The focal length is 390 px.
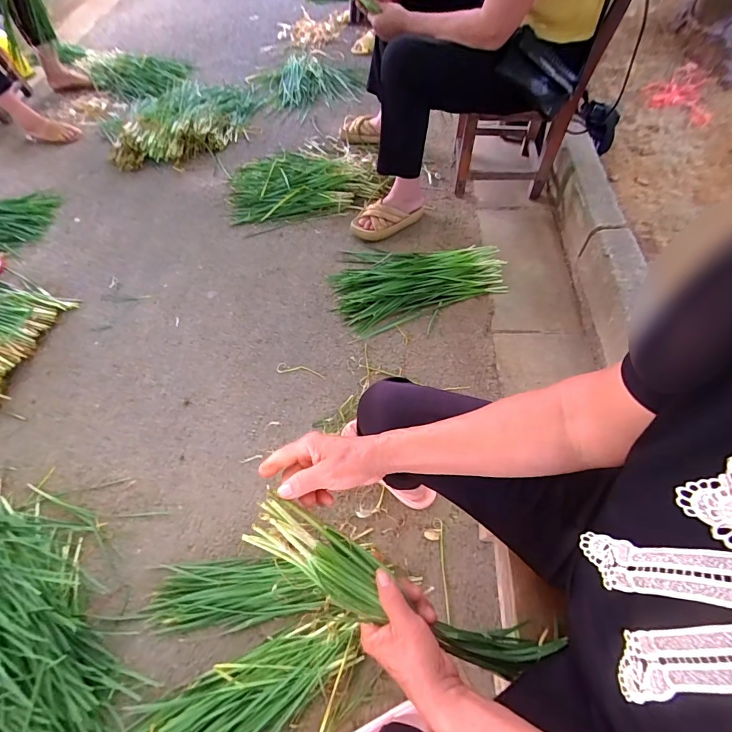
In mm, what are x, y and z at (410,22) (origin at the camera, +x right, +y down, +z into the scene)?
(119, -913, 1047)

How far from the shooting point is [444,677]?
0.35m

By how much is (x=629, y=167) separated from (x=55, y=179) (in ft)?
7.03

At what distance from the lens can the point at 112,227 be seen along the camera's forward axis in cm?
130.5

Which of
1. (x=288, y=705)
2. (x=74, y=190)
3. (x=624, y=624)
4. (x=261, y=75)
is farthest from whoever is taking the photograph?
(x=261, y=75)

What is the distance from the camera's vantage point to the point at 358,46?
82.19 inches

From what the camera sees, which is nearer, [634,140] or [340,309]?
[340,309]

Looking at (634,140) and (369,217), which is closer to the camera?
(369,217)

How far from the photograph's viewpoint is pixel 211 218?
51.89 inches

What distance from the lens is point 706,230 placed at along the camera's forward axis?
1.23m

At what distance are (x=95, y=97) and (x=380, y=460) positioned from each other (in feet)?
7.31

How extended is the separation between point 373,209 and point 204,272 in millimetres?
546

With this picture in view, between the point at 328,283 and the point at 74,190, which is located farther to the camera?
the point at 74,190

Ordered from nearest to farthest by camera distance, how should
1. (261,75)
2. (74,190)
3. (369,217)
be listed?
(369,217), (74,190), (261,75)

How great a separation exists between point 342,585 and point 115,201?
1.53 meters

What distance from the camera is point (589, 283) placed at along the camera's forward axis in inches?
43.15

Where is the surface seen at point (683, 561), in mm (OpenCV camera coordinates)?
(189, 117, 235)

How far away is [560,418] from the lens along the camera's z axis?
0.36 metres

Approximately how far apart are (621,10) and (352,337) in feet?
3.97

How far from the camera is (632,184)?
54.81 inches

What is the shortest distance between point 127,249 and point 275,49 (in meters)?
1.58

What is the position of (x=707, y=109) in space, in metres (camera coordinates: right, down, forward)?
(1.514, -1.136, 1.747)

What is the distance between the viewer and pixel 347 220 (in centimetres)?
129.3
